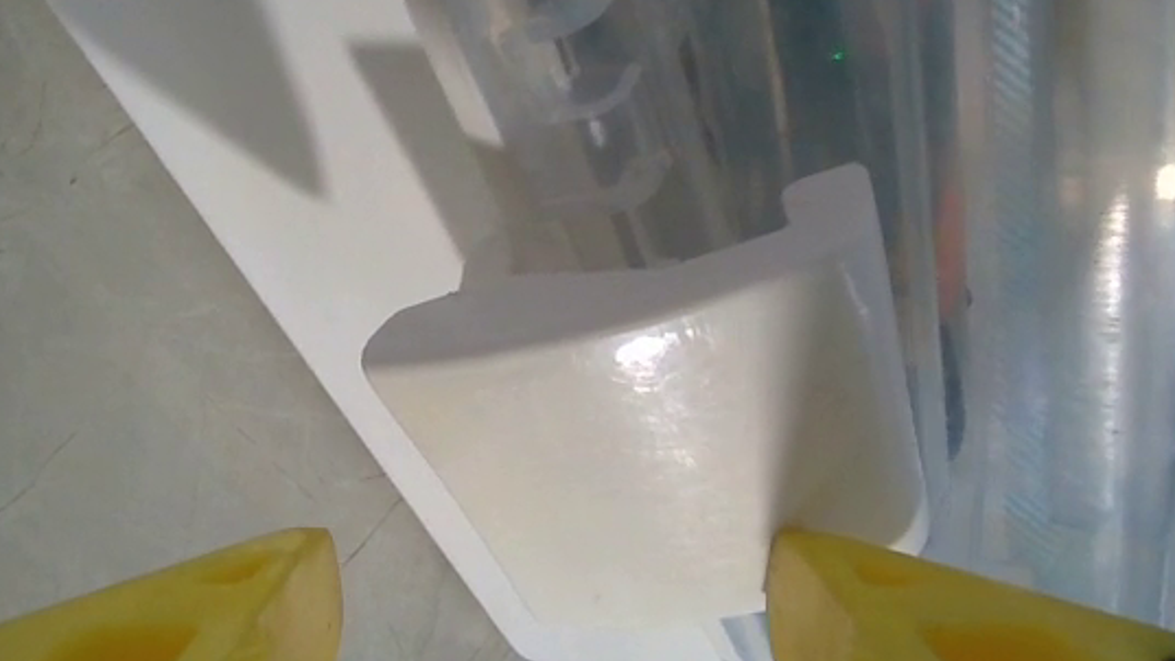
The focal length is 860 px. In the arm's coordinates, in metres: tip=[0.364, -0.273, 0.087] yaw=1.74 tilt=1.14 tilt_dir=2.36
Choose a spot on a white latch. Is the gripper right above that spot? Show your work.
White latch: at (648, 445)
Where the gripper would land: (555, 575)
Gap right in the image ≈ -0.006 m, ignoring height (the point only appears right of the landing spot because of the viewpoint)
Gap up in the image ≈ 0.015 m
Image right, in the arm's axes = (cos(yaw), sin(yaw)) = (cos(1.74), sin(1.74)) = (-0.168, 0.986)
Image up, in the arm's axes = (-sin(yaw), cos(yaw)) = (-0.986, -0.168)
Move = gap right * image right + gap up * image up = -0.006 * (-0.168, 0.986) + 0.015 * (-0.986, -0.168) = (-0.014, -0.008) m
Goal = tip + move = (0.364, -0.273) + (-0.014, -0.008) = (0.350, -0.281) m
Length of the move = sqrt((-0.014)^2 + (-0.008)^2) = 0.016 m
Lined up (within 0.02 m)? 0.016 < 0.02, so yes
